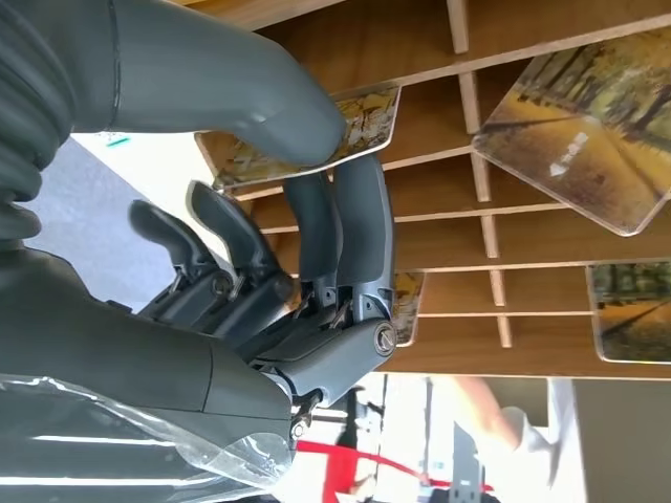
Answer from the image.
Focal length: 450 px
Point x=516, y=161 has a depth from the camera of 134 millimeters.
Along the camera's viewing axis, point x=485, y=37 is 131 millimeters out.
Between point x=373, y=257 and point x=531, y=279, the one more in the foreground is point x=373, y=257.
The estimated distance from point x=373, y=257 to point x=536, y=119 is 64 millimeters.
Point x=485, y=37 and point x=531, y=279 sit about 98 millimeters from each other.
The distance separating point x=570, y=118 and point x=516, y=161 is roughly 19 millimeters.
